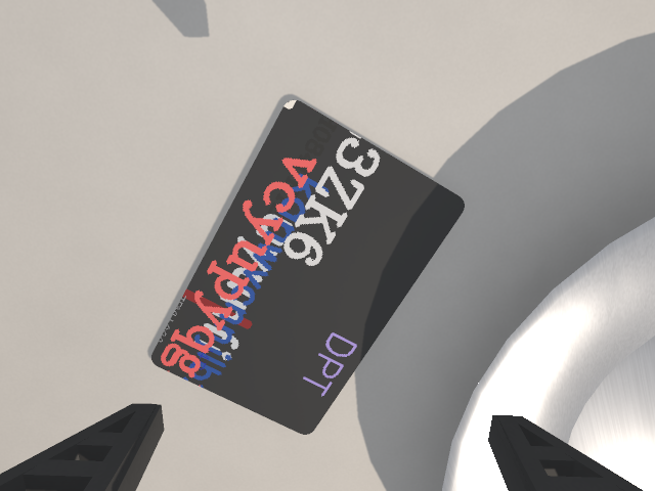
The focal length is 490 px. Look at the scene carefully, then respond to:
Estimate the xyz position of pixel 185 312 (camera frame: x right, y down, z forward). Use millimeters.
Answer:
(-40, 19, 138)

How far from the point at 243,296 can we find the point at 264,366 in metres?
0.023

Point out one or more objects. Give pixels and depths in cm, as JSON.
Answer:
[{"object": "card", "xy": [305, 270], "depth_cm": 13.5}]

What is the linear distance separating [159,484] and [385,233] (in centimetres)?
10.9

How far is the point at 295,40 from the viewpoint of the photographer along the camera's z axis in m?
0.117

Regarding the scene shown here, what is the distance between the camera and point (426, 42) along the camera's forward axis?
0.386ft

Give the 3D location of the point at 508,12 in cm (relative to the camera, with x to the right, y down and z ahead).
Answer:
(4.3, -5.5, 11.6)

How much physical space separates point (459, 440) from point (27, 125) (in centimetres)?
13.9

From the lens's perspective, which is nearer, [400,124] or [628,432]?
[400,124]

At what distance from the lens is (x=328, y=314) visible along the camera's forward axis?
13.9 cm

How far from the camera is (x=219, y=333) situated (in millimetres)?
140

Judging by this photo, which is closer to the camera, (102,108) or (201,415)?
(102,108)

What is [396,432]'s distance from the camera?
0.152m

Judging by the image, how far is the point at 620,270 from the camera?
0.120 meters

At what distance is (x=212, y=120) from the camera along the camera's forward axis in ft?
0.403

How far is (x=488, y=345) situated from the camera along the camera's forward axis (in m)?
0.143

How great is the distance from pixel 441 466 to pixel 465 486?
18 mm
